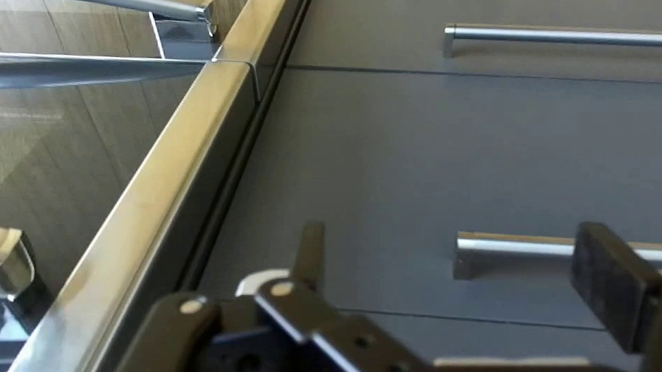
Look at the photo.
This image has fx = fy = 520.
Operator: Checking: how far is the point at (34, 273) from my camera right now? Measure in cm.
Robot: 26.9 cm
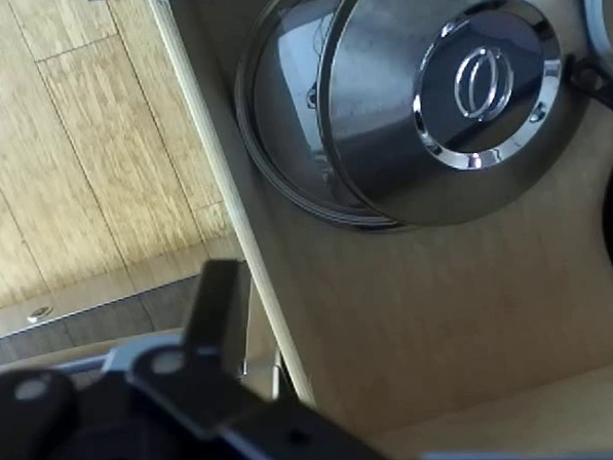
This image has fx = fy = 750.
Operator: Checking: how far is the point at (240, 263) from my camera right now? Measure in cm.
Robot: 15.3 cm
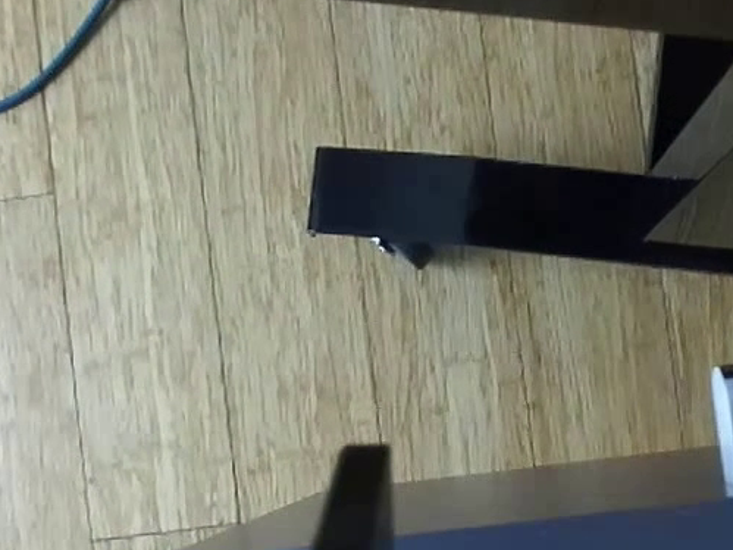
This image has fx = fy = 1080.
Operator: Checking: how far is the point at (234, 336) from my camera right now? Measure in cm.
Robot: 104.9 cm
